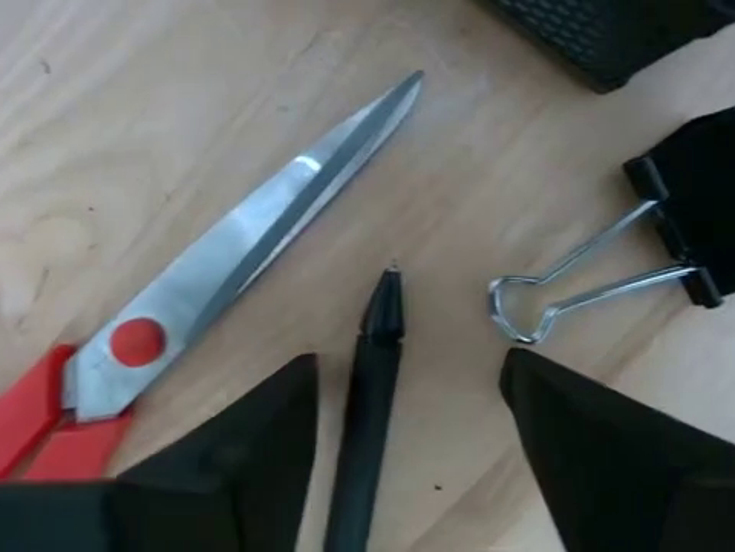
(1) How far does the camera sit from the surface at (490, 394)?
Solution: It's about 0.105 m away.
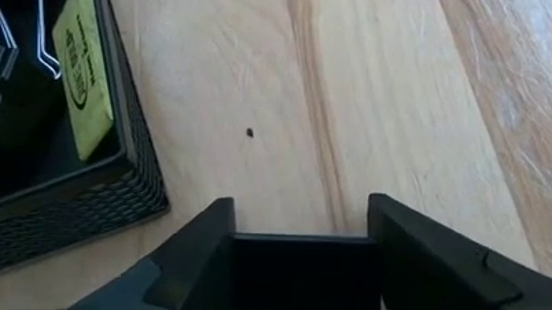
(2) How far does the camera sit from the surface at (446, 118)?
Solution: It's about 0.121 m away.
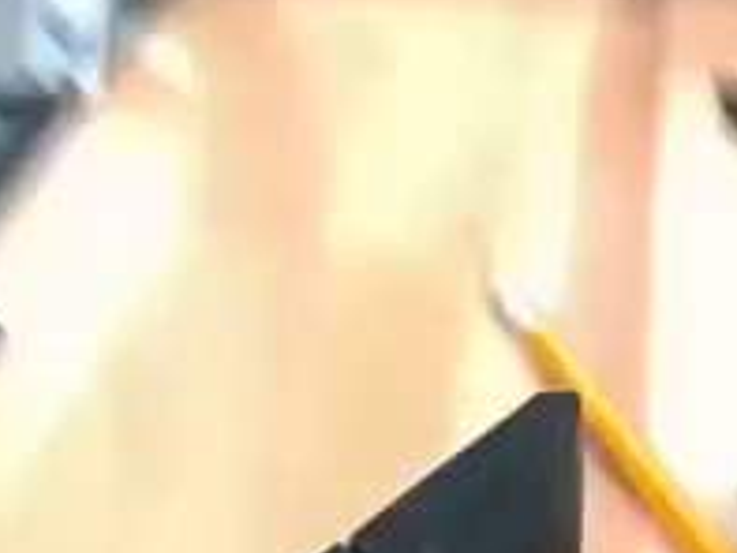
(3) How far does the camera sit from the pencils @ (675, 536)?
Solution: It's about 0.248 m away.
